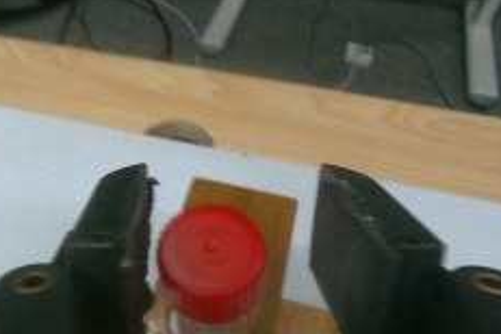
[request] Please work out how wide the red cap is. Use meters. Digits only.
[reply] 0.019
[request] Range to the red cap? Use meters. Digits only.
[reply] 0.087
